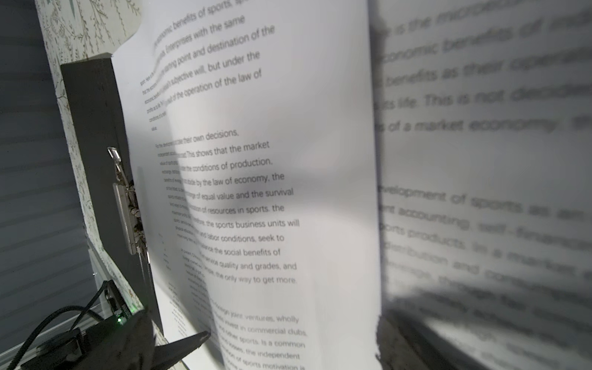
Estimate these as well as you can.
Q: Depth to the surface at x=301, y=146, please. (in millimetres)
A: Roughly 100 mm.
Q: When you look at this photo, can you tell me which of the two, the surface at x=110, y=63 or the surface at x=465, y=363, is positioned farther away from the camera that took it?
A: The surface at x=110, y=63.
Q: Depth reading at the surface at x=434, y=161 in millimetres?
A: Roughly 78 mm.
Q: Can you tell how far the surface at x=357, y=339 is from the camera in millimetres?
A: Roughly 112 mm.
